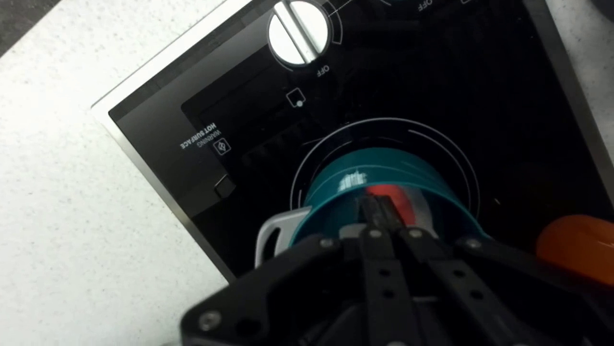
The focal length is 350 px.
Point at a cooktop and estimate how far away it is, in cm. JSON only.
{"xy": [297, 82], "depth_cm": 24.3}
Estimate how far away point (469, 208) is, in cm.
26.4
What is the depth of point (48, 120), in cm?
28.0
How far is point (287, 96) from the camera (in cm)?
24.7
